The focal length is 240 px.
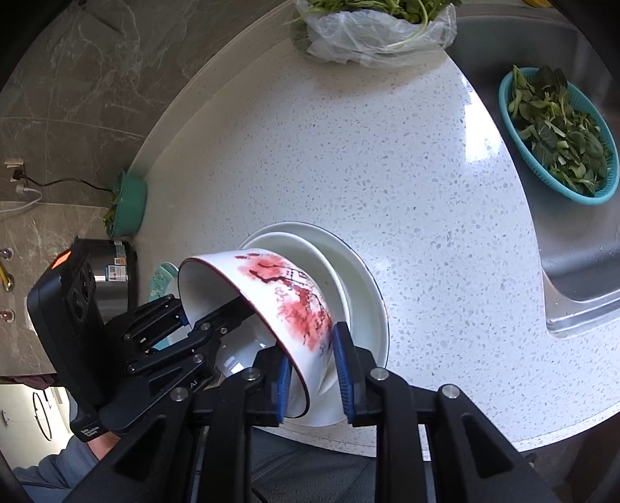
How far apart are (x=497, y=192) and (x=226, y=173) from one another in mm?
311

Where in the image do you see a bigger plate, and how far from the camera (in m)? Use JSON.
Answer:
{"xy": [368, 294], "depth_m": 0.152}

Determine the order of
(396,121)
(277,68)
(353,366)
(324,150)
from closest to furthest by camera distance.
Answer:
(353,366) < (396,121) < (324,150) < (277,68)

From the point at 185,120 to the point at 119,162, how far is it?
243mm

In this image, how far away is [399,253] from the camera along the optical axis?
0.570 ft

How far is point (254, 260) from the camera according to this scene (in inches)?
4.49

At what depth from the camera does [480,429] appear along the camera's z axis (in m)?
0.039

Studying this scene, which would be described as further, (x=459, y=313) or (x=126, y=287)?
(x=126, y=287)

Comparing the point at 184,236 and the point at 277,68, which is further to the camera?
the point at 184,236

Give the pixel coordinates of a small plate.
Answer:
[310, 251]

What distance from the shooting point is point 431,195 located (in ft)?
0.529

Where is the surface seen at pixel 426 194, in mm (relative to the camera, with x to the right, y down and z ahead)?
(88, -45, 164)

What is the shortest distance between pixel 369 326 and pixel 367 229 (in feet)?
0.259

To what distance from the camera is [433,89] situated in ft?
0.516

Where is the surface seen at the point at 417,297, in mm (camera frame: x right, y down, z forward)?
(81, 34, 163)

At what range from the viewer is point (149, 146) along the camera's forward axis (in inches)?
17.24

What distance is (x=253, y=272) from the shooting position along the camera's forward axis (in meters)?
0.104

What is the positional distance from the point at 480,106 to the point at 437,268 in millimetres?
146

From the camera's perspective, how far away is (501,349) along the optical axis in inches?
4.74
